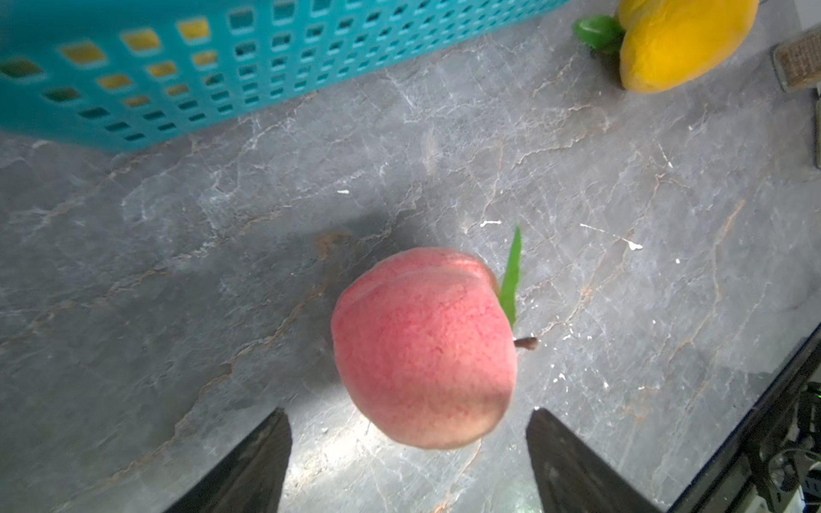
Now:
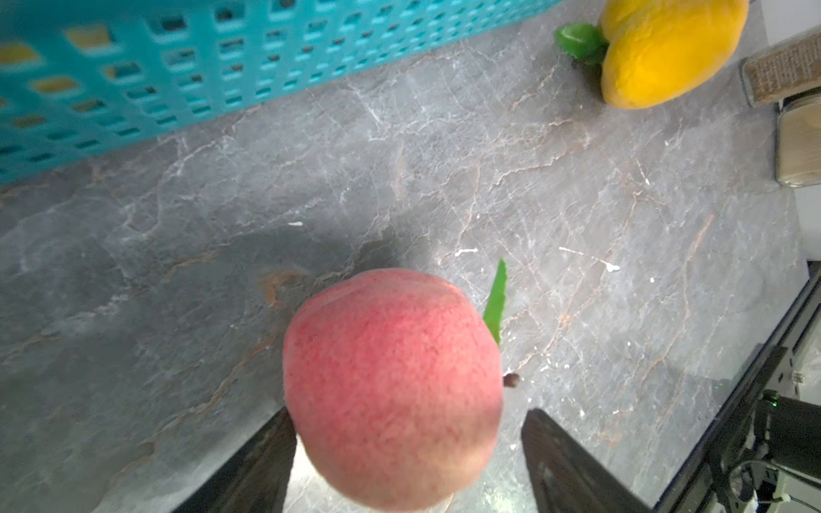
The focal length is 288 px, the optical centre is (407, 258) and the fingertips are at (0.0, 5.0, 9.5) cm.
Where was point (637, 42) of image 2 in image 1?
[651, 27]
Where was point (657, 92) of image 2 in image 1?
[674, 73]
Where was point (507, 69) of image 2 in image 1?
[528, 59]
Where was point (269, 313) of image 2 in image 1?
[321, 266]
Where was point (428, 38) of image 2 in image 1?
[441, 35]
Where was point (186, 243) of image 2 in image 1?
[258, 203]
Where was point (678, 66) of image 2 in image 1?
[694, 46]
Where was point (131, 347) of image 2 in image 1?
[217, 284]
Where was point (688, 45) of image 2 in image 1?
[702, 26]
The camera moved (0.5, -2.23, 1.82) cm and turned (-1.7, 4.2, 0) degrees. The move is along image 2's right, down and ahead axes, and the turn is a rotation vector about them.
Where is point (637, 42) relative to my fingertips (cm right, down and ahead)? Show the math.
Same point in image 1: (651, 27)
Lens distortion: small, but non-square pixels can throw off triangulation
Estimated depth: about 16.6 cm
Right of the camera: about 13.3 cm
Down from the camera: about -11.7 cm
From the fingertips = (right, down, depth) - fingertips = (13.3, -11.7, 16.6) - (0.0, 5.0, 9.5) = (13.3, -16.7, 7.1) cm
Between the fingers? no
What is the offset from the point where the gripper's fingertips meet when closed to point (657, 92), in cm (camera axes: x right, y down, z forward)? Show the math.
Same point in image 1: (674, 73)
Lens distortion: small, but non-square pixels can throw off triangulation
Estimated depth: about 17.8 cm
Right of the camera: about 15.5 cm
Down from the camera: about -9.7 cm
From the fingertips = (right, down, depth) - fingertips = (15.5, -9.7, 17.8) - (0.0, 5.0, 9.5) = (15.5, -14.7, 8.3) cm
Between the fingers? no
